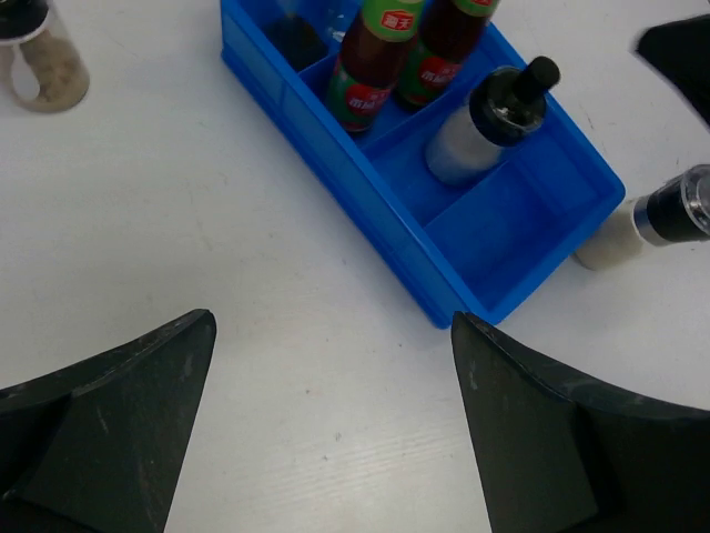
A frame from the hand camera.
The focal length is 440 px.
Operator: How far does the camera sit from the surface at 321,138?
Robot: 14.0 in or so.
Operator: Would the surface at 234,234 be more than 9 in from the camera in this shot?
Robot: yes
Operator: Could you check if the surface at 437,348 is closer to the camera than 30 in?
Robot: yes
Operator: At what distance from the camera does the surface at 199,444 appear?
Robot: It's 13.3 in away.
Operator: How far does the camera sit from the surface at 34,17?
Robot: Its depth is about 11.5 in.
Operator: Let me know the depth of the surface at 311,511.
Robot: That's 13.7 in.
